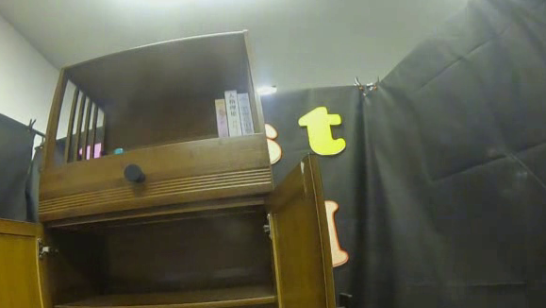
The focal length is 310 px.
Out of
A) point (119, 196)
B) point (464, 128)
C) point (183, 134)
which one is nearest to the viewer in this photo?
point (119, 196)

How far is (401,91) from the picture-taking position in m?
1.152

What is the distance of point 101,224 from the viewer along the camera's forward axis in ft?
2.026

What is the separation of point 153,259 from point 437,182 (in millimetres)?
962

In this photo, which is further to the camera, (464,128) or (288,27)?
(288,27)

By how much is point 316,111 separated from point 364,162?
1.224 ft

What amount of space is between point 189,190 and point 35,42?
2.592 m

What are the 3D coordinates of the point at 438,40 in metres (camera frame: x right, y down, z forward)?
(0.587, -0.512, 0.916)

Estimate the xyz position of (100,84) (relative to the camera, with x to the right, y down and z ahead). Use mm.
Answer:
(-582, -318, 928)

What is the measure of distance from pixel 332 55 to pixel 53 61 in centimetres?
237.0

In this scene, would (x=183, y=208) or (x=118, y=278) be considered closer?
(x=183, y=208)

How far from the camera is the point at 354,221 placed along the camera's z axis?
1.242 meters

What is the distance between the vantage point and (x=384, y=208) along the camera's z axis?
3.729 ft

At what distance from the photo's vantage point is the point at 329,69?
1806mm

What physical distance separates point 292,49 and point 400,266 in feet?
5.326

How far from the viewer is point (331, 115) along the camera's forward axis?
4.848 ft

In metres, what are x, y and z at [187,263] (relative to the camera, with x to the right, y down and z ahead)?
(-0.268, 0.378, 0.855)

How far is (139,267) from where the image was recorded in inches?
32.99

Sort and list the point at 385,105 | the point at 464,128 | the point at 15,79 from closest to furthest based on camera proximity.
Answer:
the point at 464,128
the point at 385,105
the point at 15,79

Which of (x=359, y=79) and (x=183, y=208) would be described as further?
(x=359, y=79)

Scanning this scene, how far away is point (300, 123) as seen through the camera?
146.1 cm

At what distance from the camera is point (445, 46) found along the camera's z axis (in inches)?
34.53

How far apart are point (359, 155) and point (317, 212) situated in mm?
1112
